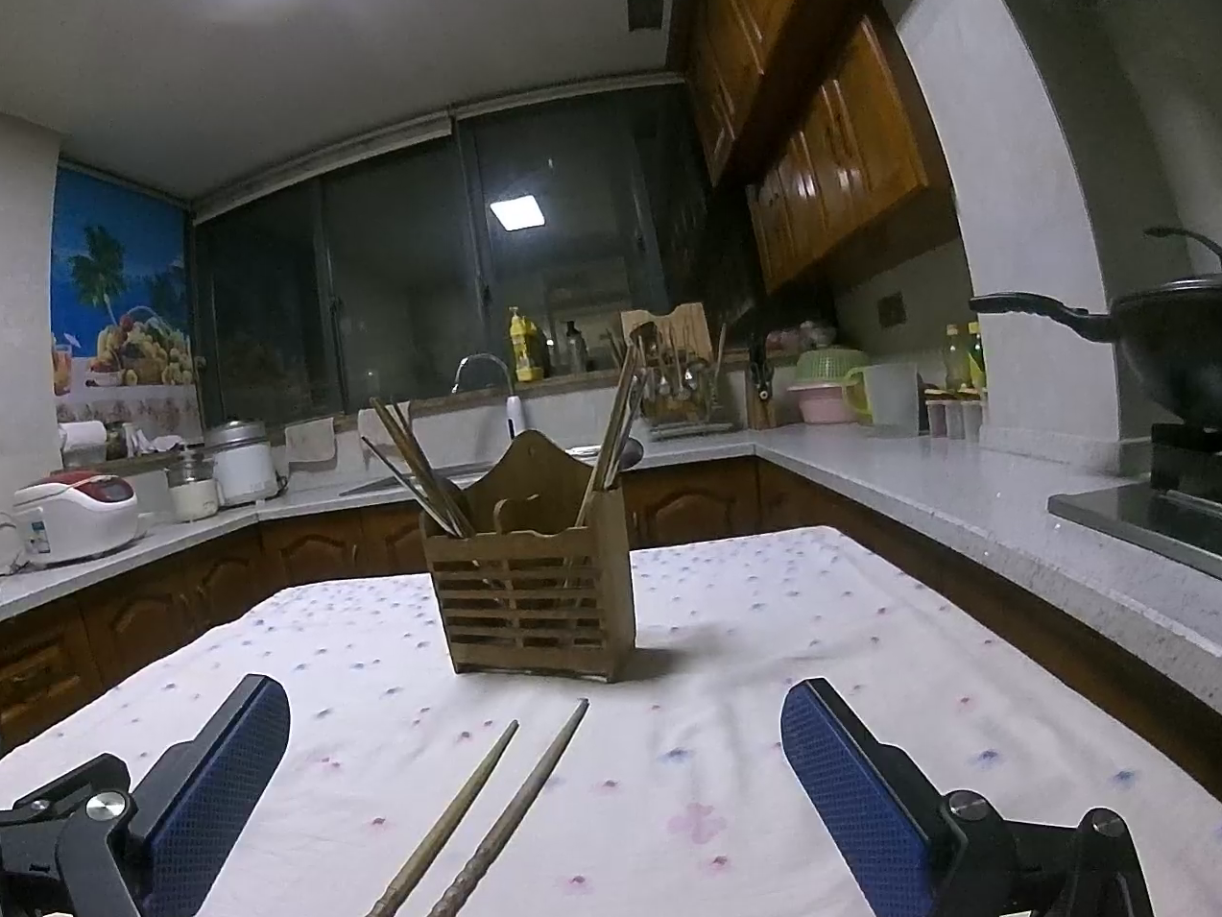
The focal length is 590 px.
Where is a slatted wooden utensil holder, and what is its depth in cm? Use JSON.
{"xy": [538, 592], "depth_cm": 42.9}
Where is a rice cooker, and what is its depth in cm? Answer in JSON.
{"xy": [74, 514], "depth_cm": 107.0}
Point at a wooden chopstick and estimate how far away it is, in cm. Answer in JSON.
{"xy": [404, 882], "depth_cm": 22.9}
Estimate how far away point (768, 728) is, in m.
0.31
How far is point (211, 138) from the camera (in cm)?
178.2
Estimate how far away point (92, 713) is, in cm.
41.8
